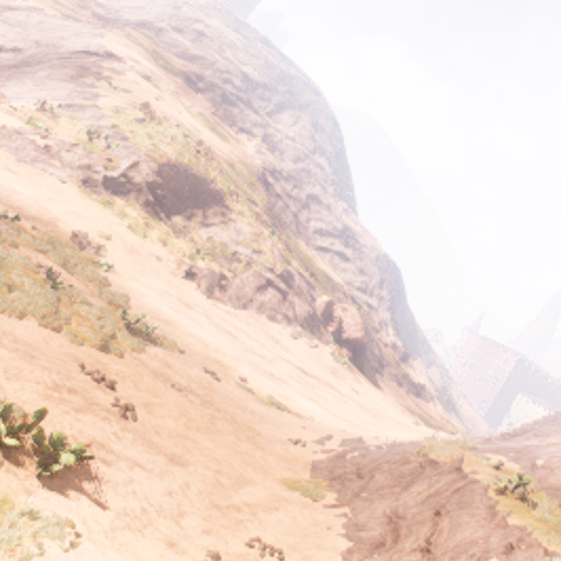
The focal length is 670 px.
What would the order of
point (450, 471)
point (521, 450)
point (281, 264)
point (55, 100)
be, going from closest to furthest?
point (450, 471) → point (521, 450) → point (55, 100) → point (281, 264)

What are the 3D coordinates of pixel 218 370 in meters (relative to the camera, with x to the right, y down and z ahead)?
(-1.60, 2.41, 21.62)

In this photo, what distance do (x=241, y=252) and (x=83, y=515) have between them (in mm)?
30178

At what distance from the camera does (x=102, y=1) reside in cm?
6925

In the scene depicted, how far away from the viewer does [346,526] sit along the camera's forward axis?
42.3ft

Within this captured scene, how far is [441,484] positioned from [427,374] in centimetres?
5979

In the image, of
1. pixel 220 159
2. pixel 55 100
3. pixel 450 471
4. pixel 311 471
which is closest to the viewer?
pixel 450 471

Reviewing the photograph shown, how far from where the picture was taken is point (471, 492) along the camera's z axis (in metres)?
13.1

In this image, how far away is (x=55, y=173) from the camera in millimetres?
30821

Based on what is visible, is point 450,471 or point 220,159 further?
point 220,159

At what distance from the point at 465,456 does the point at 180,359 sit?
812 centimetres

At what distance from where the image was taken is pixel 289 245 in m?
50.1

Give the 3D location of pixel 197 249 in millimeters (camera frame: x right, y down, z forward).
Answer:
(-3771, -1748, 34732)

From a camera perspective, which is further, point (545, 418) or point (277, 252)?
point (277, 252)

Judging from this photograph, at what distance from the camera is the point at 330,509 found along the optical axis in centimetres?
1356

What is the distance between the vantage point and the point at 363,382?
44.6 metres

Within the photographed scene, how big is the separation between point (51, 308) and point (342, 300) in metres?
38.8

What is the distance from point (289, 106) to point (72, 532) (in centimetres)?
7011

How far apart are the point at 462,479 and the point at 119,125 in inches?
1118

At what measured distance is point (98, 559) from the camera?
864 centimetres

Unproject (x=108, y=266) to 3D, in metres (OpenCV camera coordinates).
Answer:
(-5.54, -0.73, 24.92)

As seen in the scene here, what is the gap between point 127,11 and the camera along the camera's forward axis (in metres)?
68.8

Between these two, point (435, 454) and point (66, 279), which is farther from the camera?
point (66, 279)
